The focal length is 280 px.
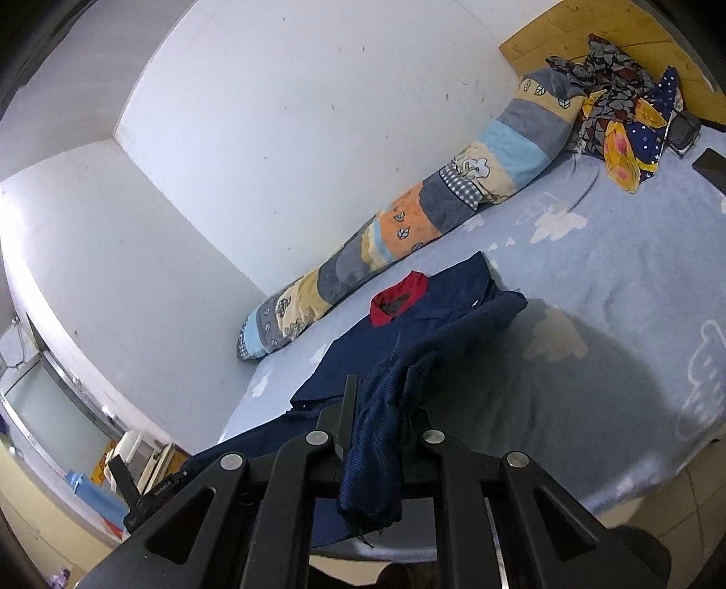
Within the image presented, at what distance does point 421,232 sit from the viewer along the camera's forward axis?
2.734ft

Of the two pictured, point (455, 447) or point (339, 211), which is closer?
point (455, 447)

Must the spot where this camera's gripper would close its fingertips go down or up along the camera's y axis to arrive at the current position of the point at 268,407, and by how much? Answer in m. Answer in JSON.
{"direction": "down", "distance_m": 0.288}

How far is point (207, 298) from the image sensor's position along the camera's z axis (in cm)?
136.0

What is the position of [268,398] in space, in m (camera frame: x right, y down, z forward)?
(-0.343, 0.308, 0.923)

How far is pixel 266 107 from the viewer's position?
1072 mm

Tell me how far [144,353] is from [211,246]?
85.6cm

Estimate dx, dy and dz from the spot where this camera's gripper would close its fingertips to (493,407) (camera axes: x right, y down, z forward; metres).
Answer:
(0.160, 0.084, 0.182)

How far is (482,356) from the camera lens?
15.29 inches

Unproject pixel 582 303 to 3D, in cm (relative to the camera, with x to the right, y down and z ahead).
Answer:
(29.8, -1.2, 29.9)

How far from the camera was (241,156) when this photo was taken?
1231 mm

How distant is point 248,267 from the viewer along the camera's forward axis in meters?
1.64

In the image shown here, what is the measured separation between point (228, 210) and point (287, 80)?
0.81m

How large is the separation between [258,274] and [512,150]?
151.8 centimetres

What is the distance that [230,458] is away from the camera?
67 millimetres

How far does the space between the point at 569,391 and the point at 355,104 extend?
4.493ft

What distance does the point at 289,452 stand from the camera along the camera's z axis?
72 millimetres

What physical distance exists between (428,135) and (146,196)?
1.69m

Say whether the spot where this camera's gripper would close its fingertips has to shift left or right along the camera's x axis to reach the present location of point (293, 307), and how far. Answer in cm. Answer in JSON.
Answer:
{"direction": "left", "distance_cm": 29.6}

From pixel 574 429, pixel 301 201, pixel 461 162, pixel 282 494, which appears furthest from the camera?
pixel 301 201

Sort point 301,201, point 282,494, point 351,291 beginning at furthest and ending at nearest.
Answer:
point 301,201 > point 351,291 > point 282,494

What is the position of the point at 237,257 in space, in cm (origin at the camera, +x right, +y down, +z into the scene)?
(-80.5, -34.1, 160.7)

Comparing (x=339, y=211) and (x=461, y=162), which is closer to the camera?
(x=461, y=162)

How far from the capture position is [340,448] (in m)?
0.08

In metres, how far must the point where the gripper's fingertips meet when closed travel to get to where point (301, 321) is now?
1.03

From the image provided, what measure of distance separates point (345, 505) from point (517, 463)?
5.0 cm

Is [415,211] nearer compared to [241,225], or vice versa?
[415,211]
